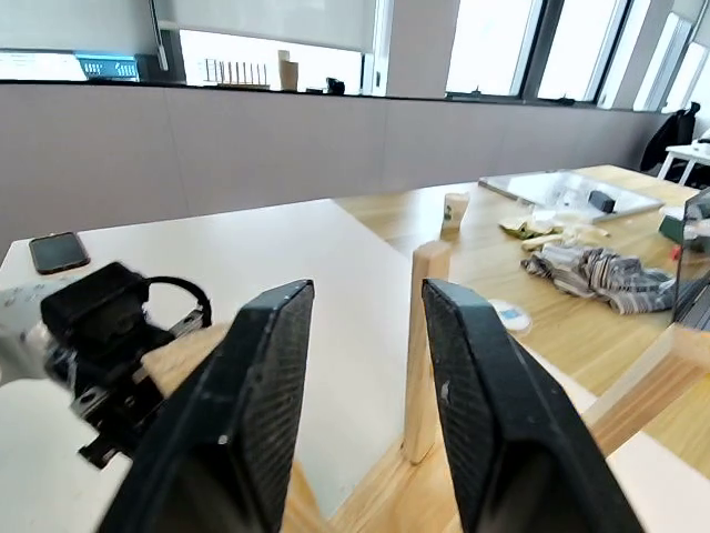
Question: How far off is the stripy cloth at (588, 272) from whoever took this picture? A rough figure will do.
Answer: Approximately 25 inches

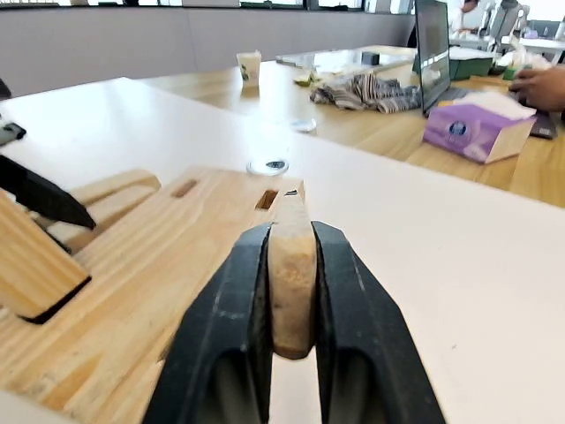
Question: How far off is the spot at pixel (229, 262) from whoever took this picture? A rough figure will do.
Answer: Approximately 3 inches

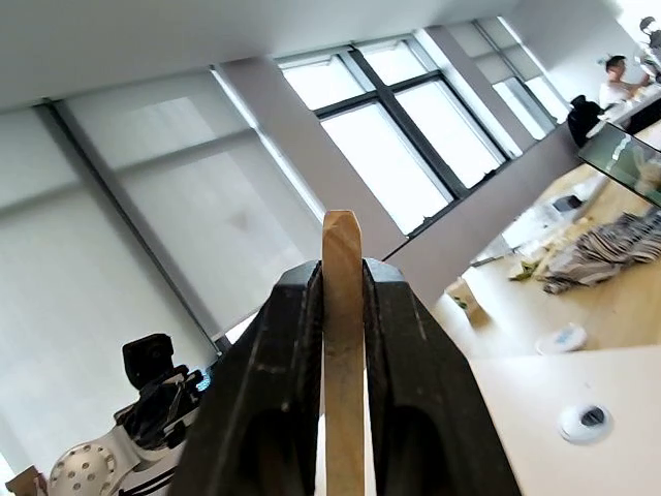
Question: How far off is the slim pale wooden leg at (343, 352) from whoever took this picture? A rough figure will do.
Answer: Approximately 4 inches

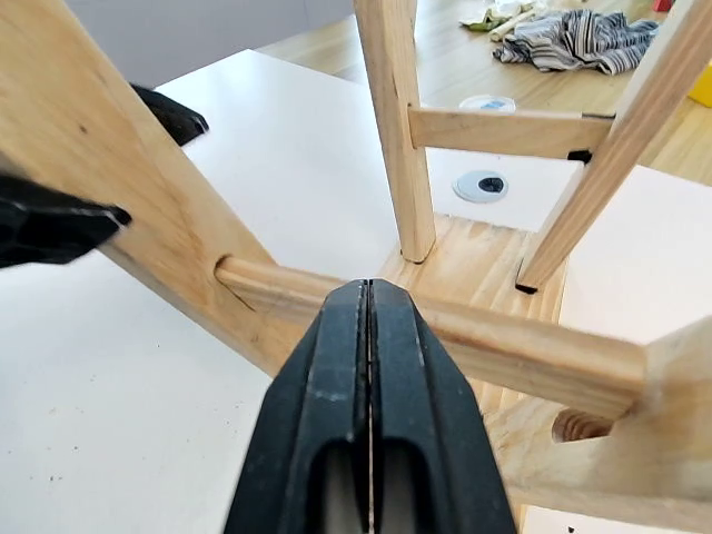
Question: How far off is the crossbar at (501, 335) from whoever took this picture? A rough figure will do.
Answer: Approximately 4 inches

